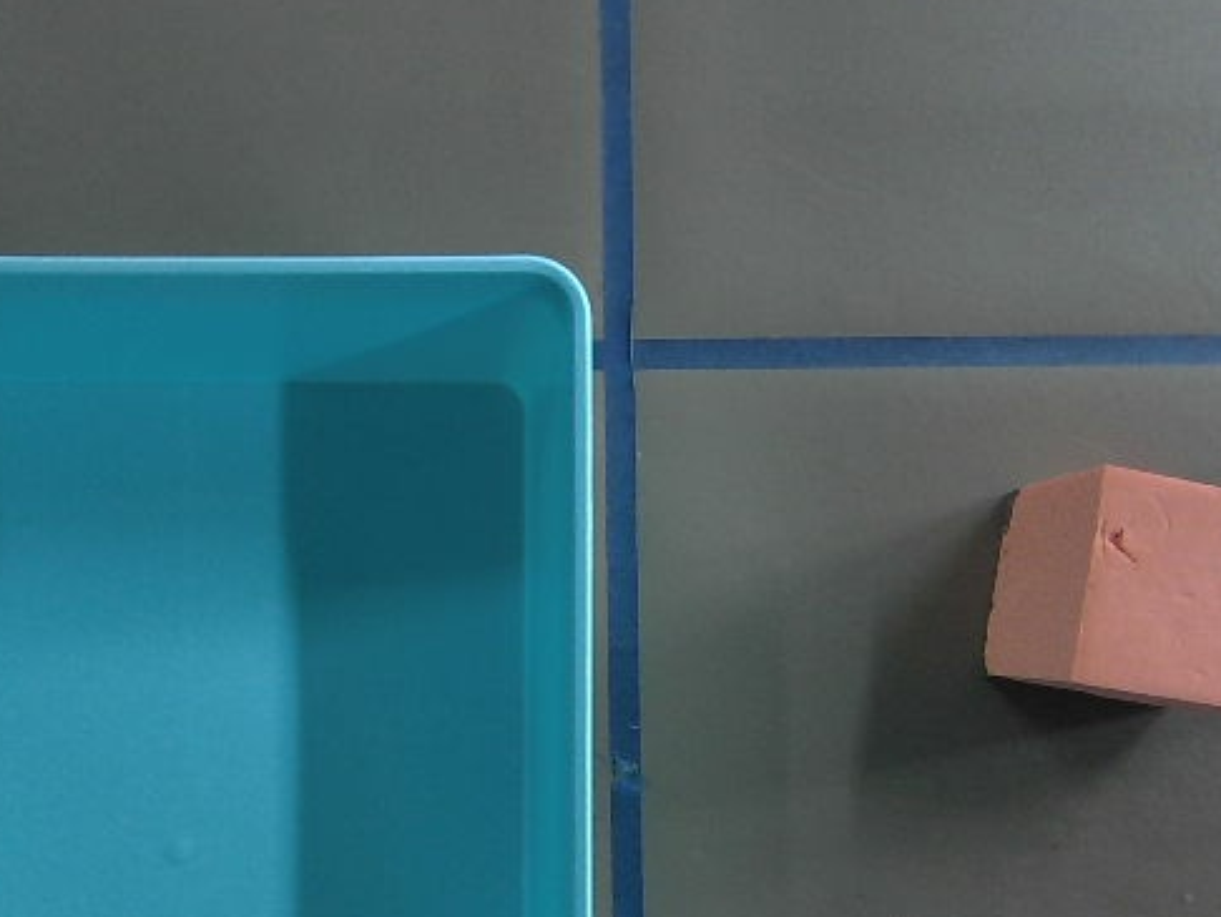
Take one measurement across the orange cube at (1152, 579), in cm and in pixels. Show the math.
Physical span ≈ 6.1 cm
Edge pixels: (1133, 700), (1169, 479)
Span in the image = √((1169 - 1133)² + (700 - 479)²) = 224 px
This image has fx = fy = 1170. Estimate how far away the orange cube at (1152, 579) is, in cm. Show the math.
Depth = focal length · physical span / span in the image = 1170 · 6.1 / 224 = 31.9 cm
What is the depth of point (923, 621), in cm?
37.6
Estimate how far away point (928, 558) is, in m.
0.377
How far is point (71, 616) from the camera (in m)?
0.368
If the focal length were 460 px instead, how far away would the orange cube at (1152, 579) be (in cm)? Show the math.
Depth = focal length · physical span / span in the image = 460 · 6.1 / 224 = 12.5 cm
